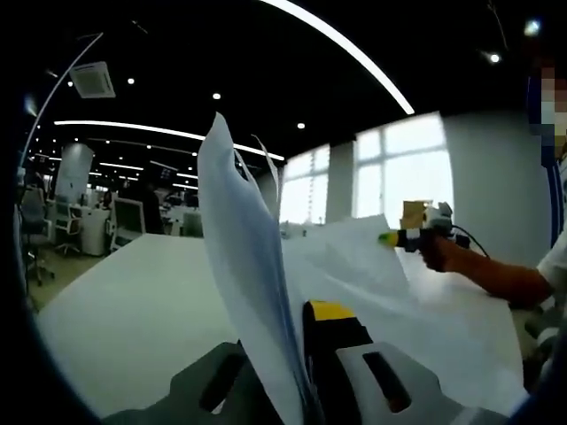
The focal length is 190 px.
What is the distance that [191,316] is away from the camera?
0.18 m

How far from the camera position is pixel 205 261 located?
46.4 cm

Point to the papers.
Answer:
(257, 283)

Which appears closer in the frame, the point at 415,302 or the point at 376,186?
the point at 415,302

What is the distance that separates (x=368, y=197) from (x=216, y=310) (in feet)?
10.09

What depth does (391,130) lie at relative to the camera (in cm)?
271.8

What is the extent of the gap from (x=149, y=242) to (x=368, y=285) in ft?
2.50

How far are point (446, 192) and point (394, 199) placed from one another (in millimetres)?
851

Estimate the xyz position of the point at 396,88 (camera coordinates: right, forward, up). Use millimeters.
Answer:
(1163, 1685, 1511)

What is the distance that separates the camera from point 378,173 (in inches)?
113.24

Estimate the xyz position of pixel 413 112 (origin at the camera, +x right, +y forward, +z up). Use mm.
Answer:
(1606, 2029, 1444)

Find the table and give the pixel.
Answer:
(133,301)

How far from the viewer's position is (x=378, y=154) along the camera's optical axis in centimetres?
290.3

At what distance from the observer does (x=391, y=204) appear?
8.653 ft

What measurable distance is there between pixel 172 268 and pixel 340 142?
3.77 metres

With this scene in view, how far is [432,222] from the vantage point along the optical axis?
35.0 cm

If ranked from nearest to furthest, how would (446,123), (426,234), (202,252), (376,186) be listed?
(426,234) < (202,252) < (446,123) < (376,186)

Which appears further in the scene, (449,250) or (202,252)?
(202,252)

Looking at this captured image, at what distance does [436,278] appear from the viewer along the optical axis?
0.41m
